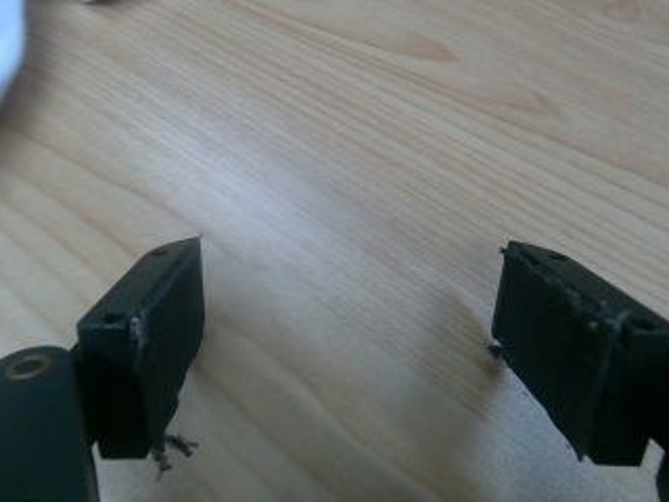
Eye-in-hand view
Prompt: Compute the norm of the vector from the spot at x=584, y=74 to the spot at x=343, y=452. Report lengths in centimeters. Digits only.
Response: 13.9

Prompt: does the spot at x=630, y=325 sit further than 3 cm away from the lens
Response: Yes

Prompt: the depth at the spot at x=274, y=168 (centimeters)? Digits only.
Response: 12.6

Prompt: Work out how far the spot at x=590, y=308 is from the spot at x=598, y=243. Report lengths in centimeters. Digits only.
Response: 6.4

